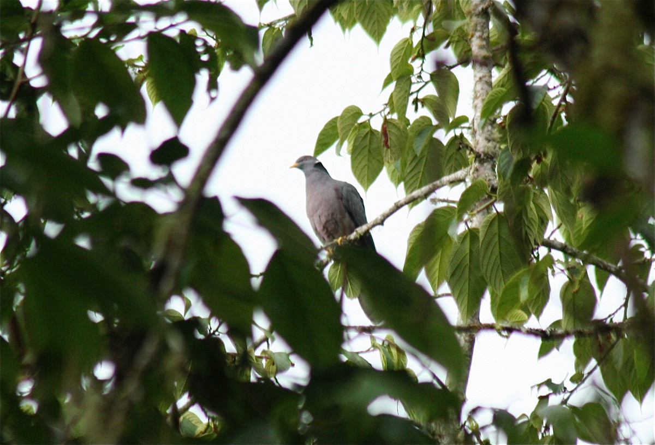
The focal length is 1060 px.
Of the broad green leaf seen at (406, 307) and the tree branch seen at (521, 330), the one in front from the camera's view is the broad green leaf.
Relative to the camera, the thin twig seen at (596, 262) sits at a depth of 7.8 feet.
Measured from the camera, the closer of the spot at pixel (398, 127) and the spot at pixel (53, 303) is the spot at pixel (53, 303).
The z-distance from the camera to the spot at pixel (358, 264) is 4.3 feet.
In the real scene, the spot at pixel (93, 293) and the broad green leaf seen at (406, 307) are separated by 1.2 feet, point to point.
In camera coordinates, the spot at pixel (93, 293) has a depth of 3.8 feet.
